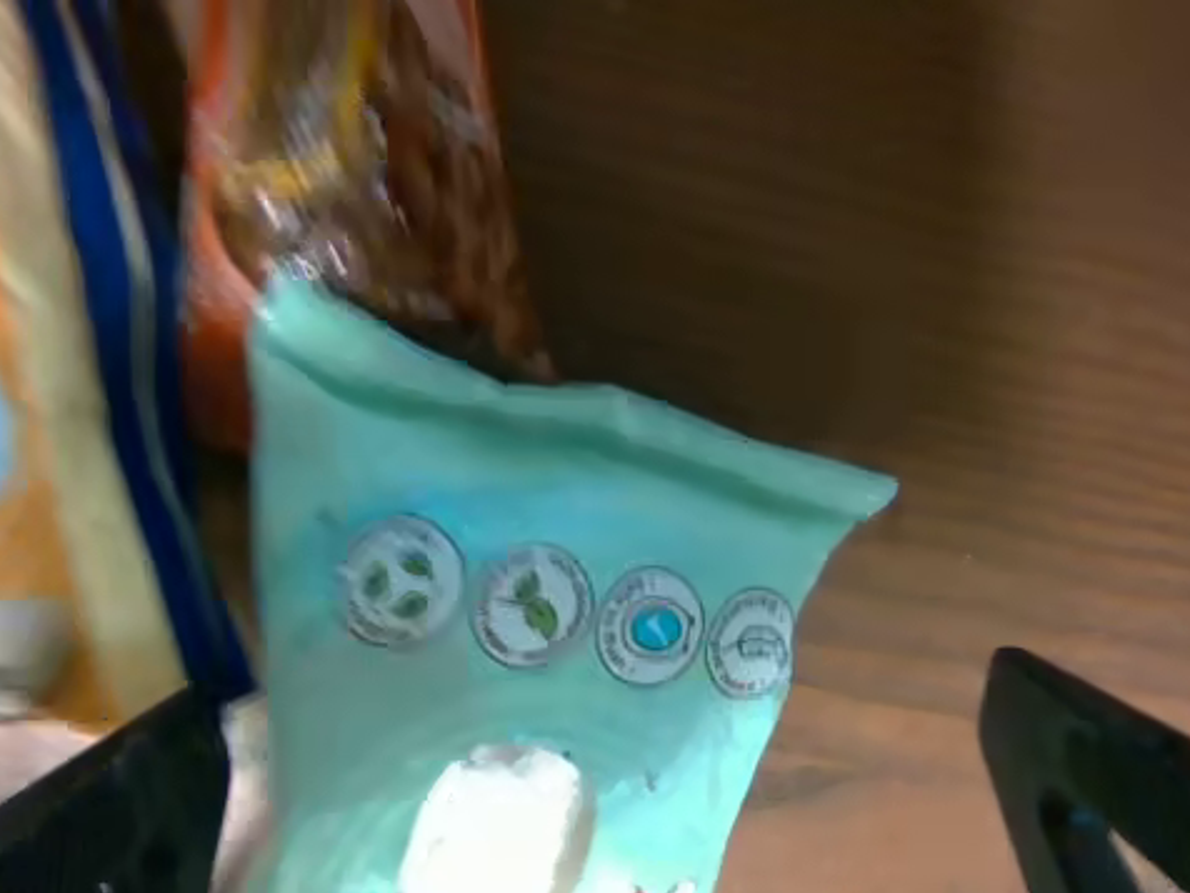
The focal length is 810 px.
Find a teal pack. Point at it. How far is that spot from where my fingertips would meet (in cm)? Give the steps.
Where the fingertips would meet: pixel (578, 745), depth ≈ 9.5 cm
Teal pack: pixel (546, 549), depth ≈ 9.8 cm
Forward = object depth − fingertip depth = 9.8 − 9.5 = 0.3 cm
Right of the fingertips ≈ -0.4 cm
Down from the fingertips ≈ -2.3 cm
Total distance = √(forward² + right² + down²) = √(0.3² + (-0.4)² + (-2.3)²) = 2.4 cm
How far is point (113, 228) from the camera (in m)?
0.086
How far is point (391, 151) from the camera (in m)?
0.089
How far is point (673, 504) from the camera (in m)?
0.102
